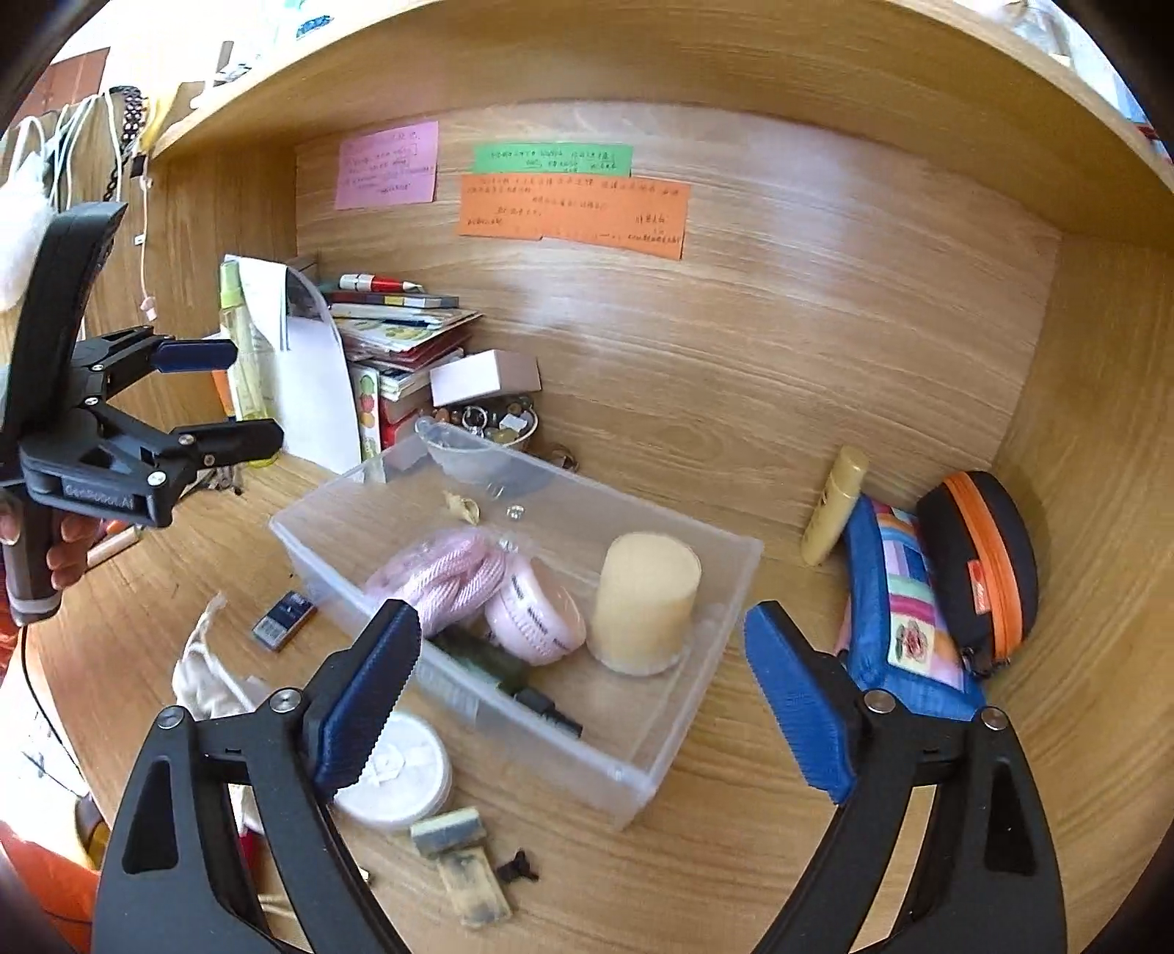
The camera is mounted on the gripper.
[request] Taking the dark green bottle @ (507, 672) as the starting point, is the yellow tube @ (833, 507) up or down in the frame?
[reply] up
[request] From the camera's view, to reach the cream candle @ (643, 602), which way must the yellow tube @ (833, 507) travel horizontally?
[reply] left
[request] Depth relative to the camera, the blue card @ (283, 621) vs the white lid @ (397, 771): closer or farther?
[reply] farther
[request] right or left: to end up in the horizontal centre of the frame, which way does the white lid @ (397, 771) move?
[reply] right
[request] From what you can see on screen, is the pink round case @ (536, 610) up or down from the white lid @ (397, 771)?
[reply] up
